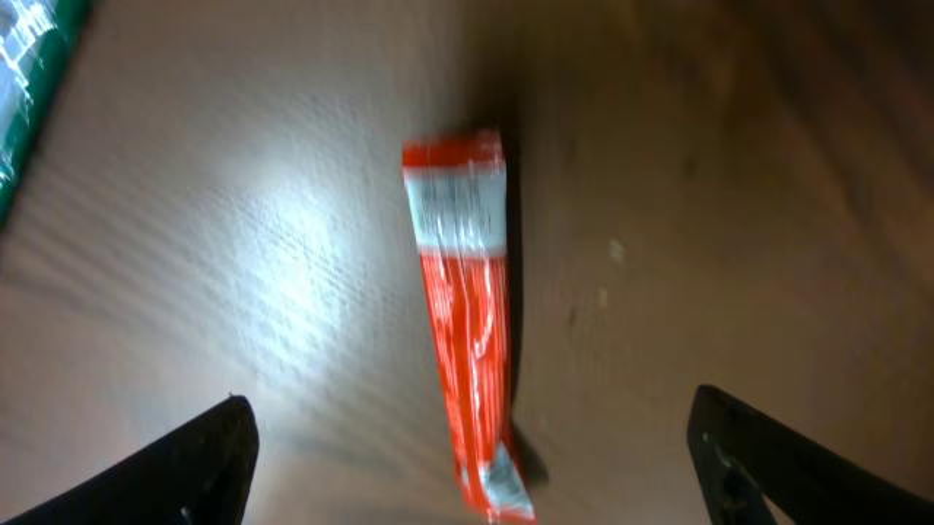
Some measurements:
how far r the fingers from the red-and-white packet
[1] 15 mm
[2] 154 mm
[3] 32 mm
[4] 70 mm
4
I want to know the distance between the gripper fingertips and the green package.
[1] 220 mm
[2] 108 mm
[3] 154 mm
3
